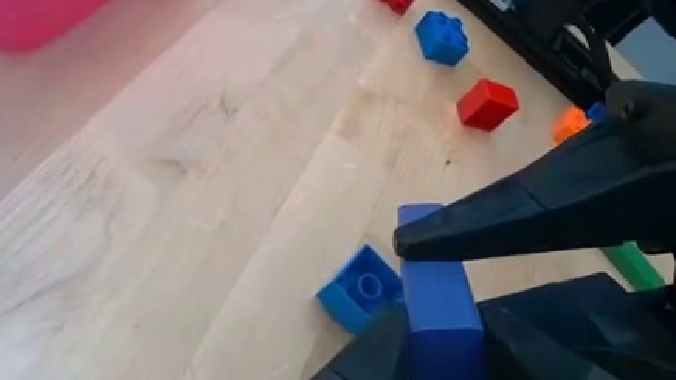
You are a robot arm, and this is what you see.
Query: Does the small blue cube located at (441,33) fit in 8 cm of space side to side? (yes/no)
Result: yes
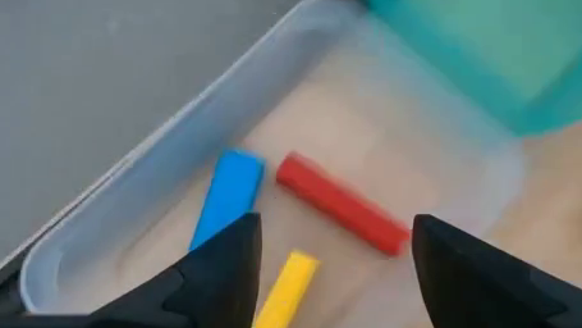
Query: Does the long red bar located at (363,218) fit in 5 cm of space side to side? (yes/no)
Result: yes
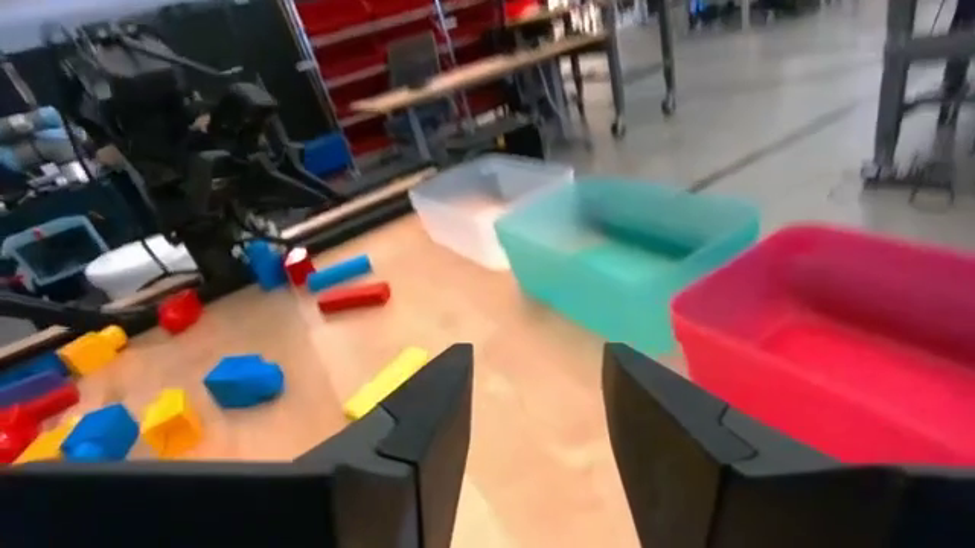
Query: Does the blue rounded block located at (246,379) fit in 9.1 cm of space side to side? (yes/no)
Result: yes
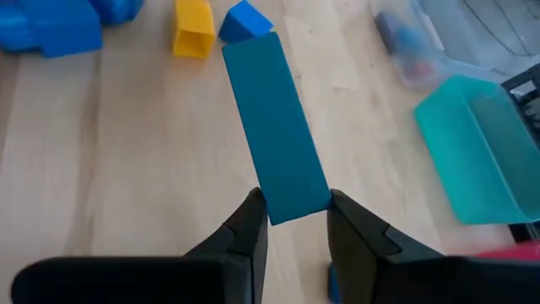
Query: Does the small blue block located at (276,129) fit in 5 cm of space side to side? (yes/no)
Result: yes
